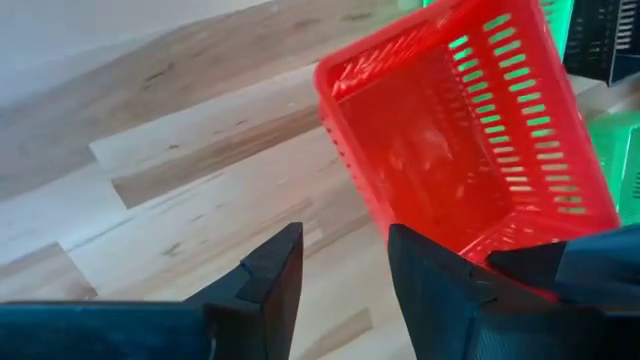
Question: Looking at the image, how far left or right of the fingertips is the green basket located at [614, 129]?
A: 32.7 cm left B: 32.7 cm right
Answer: B

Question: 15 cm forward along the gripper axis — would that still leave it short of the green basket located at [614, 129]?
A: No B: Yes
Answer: B

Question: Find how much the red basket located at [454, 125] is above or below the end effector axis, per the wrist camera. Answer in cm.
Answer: 0.8 cm up

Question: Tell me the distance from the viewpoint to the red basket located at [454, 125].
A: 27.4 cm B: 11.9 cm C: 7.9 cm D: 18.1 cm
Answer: A

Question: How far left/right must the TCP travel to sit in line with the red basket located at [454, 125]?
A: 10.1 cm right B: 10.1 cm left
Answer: A

